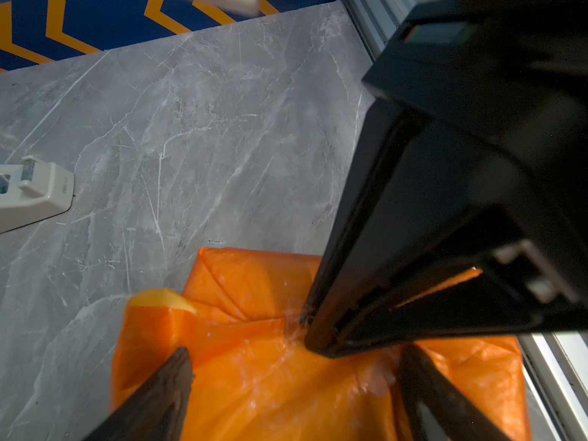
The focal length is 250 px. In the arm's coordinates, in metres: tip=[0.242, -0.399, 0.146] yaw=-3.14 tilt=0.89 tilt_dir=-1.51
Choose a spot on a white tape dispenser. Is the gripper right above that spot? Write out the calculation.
White tape dispenser: at (5, 198)
Spot straight below the gripper: (298, 360)
Offset right in the picture ≈ -0.305 m
Offset up in the picture ≈ 0.128 m
Picture right, in the arm's axes = (cos(yaw), sin(yaw)) = (cos(-3.14), sin(-3.14)) = (-1.000, -0.002)
Picture up, in the arm's axes = (-sin(yaw), cos(yaw)) = (0.002, -1.000)
Move = offset right · picture right + offset up · picture up = -0.305 · (-1.000, -0.002) + 0.128 · (0.002, -1.000) = (0.305, -0.127) m
Goal = tip + move = (0.242, -0.399) + (0.305, -0.127) = (0.547, -0.526) m
Distance to move = √(0.305² + (-0.127)²) = 0.330 m
Lined up (within 0.02 m)? 0.330 ≥ 0.02, so no
